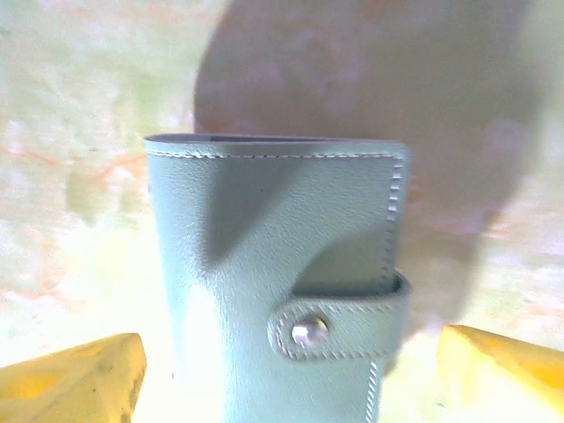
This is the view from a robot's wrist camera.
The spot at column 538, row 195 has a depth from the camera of 10.7 centimetres.
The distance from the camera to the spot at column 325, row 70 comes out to 10.2 centimetres.
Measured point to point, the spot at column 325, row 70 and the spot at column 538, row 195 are 7.7 centimetres apart.
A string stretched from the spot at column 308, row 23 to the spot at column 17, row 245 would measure 13.5 centimetres.
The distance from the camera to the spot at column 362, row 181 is 8.9 centimetres.
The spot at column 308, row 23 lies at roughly 9.8 centimetres from the camera.
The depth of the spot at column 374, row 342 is 10.0 centimetres.
